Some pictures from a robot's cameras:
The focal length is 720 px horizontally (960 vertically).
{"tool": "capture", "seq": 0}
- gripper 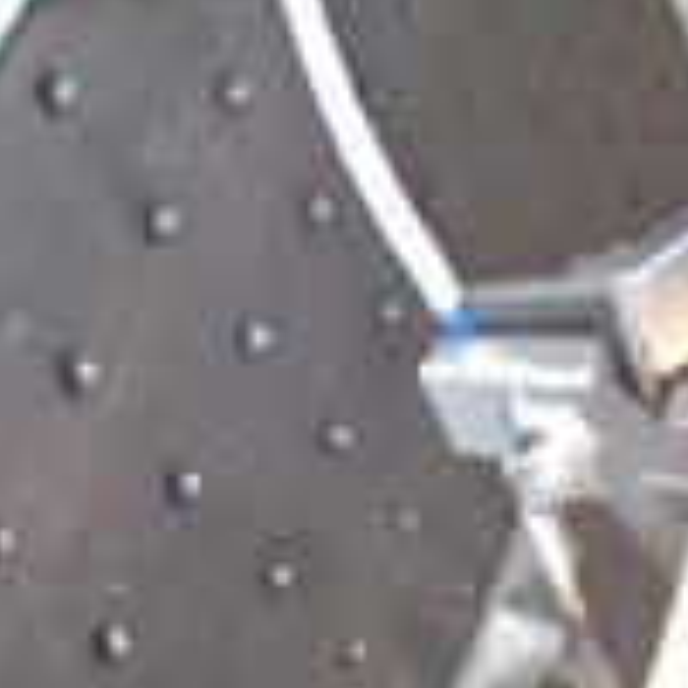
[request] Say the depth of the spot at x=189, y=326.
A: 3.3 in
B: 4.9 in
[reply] B
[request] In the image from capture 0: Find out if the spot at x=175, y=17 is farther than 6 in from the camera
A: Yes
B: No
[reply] B
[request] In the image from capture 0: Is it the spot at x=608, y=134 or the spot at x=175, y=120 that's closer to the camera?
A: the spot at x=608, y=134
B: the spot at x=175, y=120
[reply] B
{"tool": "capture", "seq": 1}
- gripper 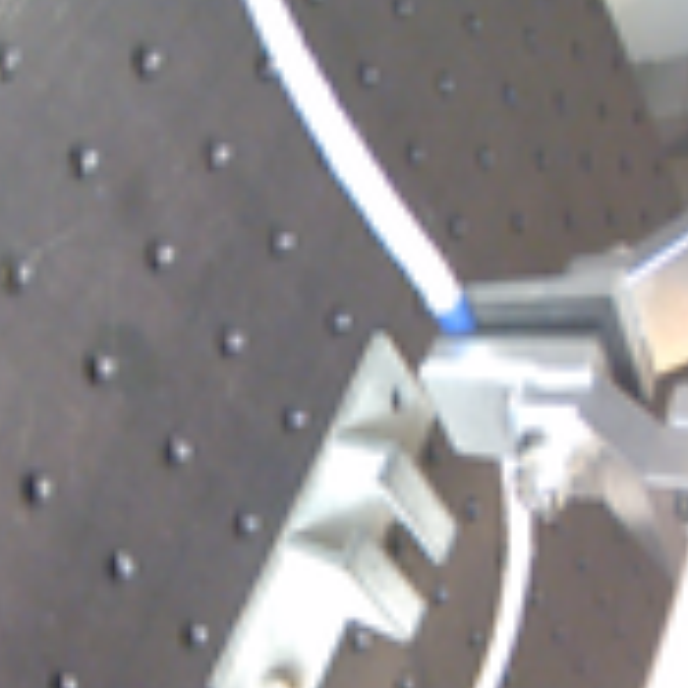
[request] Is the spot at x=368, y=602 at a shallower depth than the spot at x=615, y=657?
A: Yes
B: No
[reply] A
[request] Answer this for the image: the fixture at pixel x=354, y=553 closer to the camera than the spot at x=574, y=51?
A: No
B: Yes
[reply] B
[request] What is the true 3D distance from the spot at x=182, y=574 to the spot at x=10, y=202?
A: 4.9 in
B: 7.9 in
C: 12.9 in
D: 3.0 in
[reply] D
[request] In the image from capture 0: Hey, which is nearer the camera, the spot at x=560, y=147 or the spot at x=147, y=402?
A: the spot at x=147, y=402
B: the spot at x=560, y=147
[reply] A
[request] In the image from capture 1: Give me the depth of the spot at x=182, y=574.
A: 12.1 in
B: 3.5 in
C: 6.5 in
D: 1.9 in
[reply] C
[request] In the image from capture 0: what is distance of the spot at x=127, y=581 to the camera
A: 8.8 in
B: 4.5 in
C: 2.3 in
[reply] B
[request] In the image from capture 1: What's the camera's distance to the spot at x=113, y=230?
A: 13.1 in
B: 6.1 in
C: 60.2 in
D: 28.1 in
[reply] B
